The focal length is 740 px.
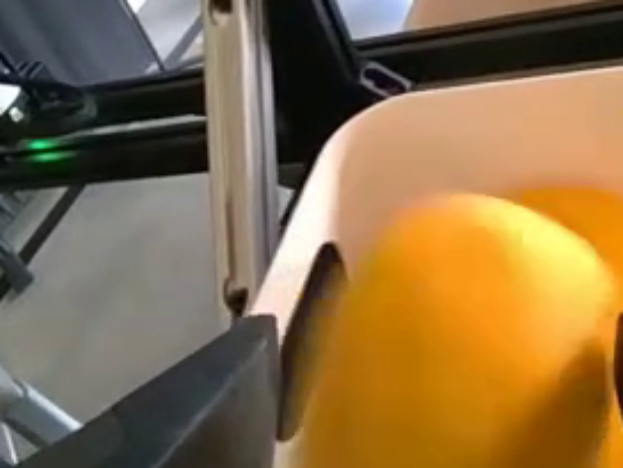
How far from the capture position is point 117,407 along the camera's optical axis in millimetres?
76

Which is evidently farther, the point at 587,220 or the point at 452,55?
the point at 452,55

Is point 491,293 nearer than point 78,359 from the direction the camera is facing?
Yes

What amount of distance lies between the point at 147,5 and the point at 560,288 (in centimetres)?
259.5

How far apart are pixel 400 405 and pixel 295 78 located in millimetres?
228

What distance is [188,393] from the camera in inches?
3.08

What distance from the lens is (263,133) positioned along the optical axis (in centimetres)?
26.4

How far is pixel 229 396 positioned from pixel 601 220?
0.128 metres

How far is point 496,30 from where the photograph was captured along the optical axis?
1.140 ft

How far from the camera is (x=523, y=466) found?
0.096 metres

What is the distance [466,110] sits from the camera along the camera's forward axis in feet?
0.642

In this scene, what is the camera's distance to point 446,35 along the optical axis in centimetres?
36.2

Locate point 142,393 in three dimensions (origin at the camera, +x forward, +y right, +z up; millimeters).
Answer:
(79, -17, -16)

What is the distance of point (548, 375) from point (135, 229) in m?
1.846

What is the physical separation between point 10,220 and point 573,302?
2.182 meters

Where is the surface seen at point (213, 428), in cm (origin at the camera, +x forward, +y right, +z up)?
(7.5, -0.9, -1.9)

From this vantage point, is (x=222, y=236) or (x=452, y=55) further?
(x=452, y=55)

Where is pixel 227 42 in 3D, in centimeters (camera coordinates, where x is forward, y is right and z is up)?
(26.4, -2.9, 6.8)

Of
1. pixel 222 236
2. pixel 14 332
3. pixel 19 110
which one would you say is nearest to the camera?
pixel 222 236

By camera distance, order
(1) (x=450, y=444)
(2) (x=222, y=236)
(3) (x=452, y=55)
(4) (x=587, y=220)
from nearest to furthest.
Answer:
(1) (x=450, y=444)
(4) (x=587, y=220)
(2) (x=222, y=236)
(3) (x=452, y=55)

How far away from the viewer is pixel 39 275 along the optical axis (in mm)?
1904

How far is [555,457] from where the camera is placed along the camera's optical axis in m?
0.098

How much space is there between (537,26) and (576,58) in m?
0.024
